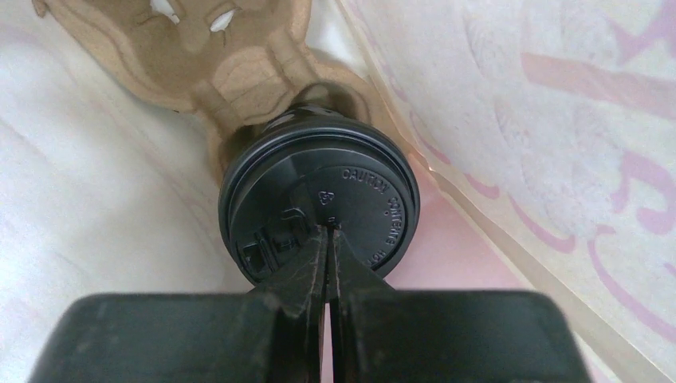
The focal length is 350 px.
Prompt: How far away does the surface at (394, 307) sit from the point where this was shot? Use centimeters.
Response: 3.4 cm

Prompt: Report the depth value at the surface at (510, 356). Use centimeters.
Response: 3.0 cm

Prompt: depth of the surface at (296, 294)
Use centimeters.
Response: 8.0 cm

Prompt: Estimate how far from the lens the surface at (508, 357) is. Use centimeters.
Response: 3.0 cm

Prompt: Out of the surface at (145, 320) and the surface at (320, 302), which is closer in?
Response: the surface at (145, 320)

Prompt: how far away is the surface at (287, 296) from the camera in this shot
Use centimeters.
Response: 7.9 cm

